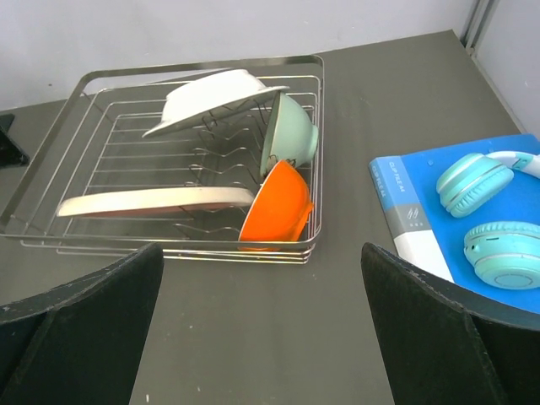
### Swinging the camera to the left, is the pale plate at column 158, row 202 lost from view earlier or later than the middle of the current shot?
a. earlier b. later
b

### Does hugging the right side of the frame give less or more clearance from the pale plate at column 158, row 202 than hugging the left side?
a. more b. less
a

